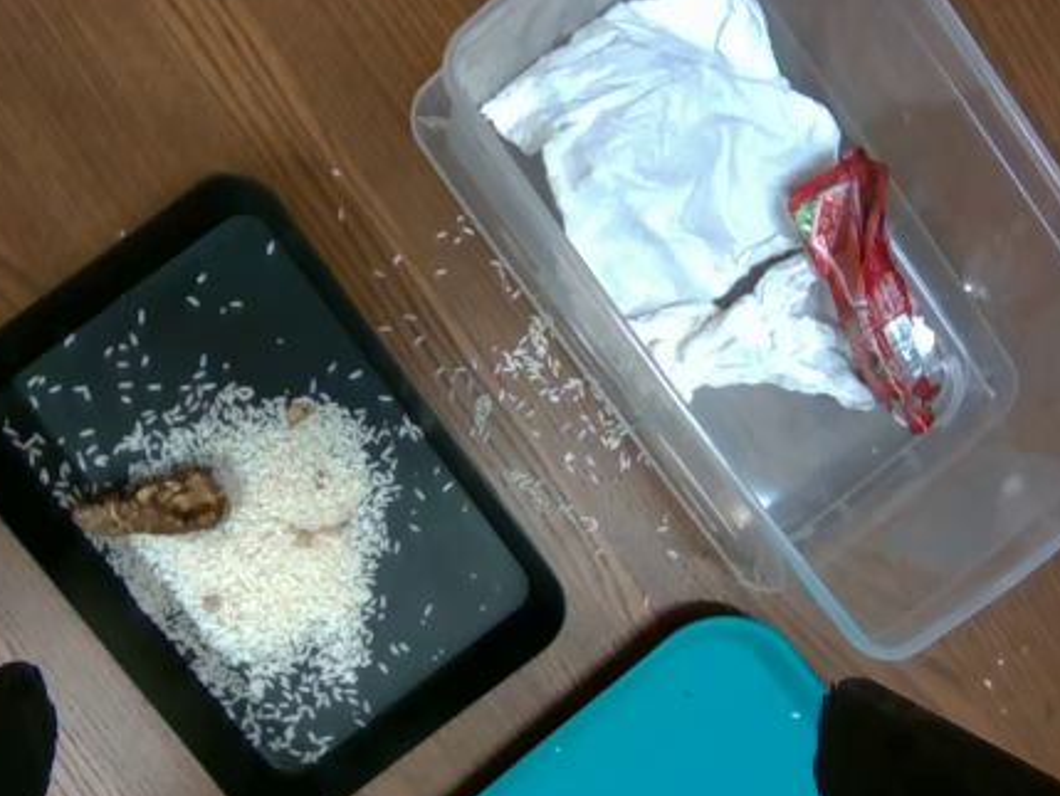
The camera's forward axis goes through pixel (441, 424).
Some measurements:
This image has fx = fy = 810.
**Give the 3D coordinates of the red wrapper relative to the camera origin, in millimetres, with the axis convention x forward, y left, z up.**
381, -190, 108

